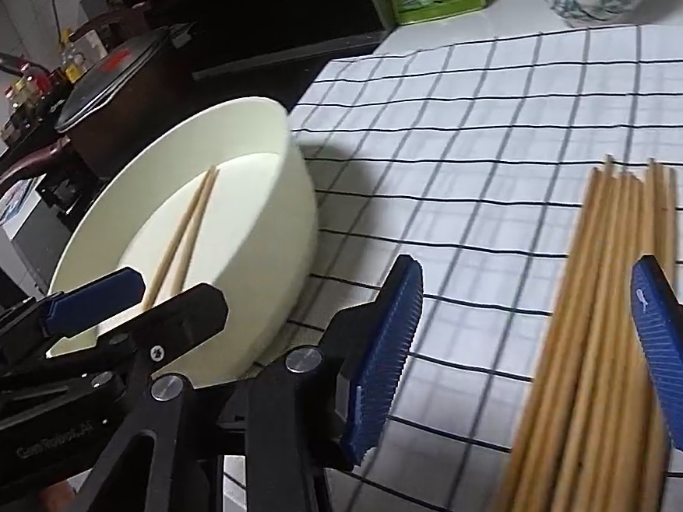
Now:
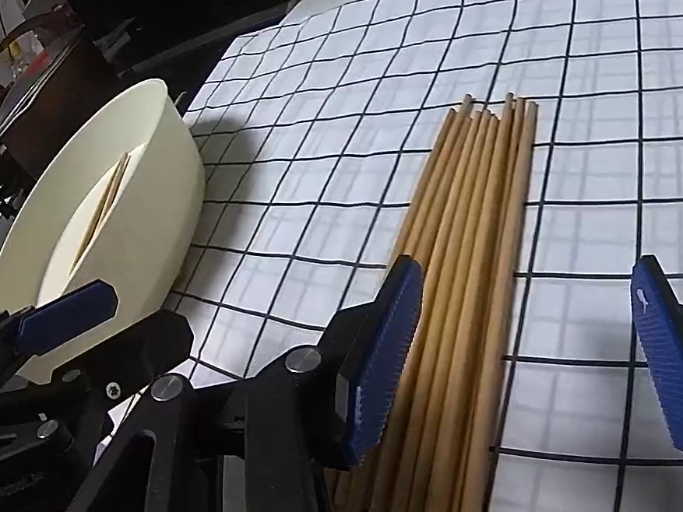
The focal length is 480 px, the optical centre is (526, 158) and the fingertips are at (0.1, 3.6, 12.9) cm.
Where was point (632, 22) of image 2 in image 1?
out of view
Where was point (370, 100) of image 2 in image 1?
[502, 148]
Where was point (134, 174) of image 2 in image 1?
[261, 199]
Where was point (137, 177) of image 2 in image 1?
[272, 205]
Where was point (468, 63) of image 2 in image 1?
[600, 122]
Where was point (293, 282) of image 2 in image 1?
[442, 323]
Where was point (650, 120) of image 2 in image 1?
out of view
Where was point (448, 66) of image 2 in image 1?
[581, 123]
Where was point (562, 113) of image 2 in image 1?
out of view
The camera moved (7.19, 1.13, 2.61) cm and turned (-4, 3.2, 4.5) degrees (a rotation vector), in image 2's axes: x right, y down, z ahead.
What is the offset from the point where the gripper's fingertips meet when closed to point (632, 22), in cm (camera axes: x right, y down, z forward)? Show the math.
In image 1: out of view, so can't triangulate
Estimated depth ≈ 31.1 cm
Right of the camera ≈ 7.2 cm
Down from the camera ≈ -9.2 cm
Offset = (right, down, depth) - fingertips = (7.2, -9.2, 31.1) - (0.1, 3.6, 12.9) = (7.1, -12.8, 18.2) cm
Would closing now pinch that exact spot? no
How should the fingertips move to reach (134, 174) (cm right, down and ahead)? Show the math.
In image 1: (261, 199)
Lens distortion: too large to triangulate
Estimated depth ≈ 21.4 cm
Right of the camera ≈ -23.3 cm
Down from the camera ≈ 0.9 cm
Offset = (right, down, depth) - fingertips = (-23.3, 0.9, 21.4) - (0.1, 3.6, 12.9) = (-23.4, -2.7, 8.5) cm
Would closing now pinch that exact spot? no
